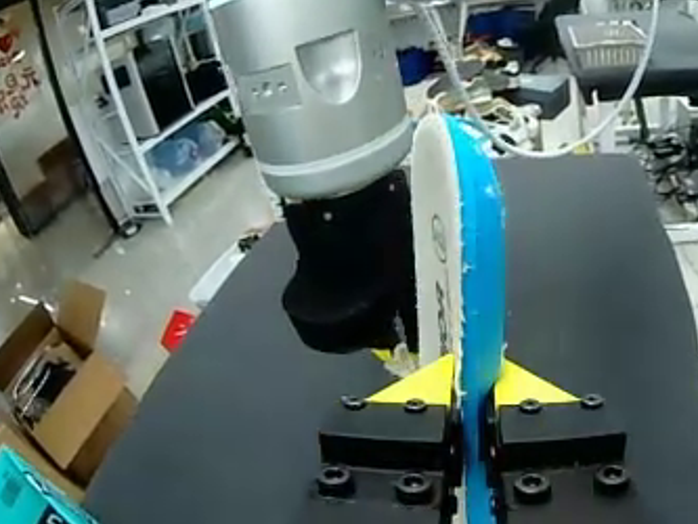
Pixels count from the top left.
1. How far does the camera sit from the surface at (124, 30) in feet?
8.5 ft
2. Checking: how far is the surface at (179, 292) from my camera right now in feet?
7.6 ft
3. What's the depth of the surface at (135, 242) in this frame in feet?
10.0 ft
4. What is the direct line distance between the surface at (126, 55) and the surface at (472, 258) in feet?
10.8 ft
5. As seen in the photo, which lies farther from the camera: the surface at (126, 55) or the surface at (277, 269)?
the surface at (126, 55)
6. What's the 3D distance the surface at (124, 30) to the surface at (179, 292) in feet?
6.2 ft
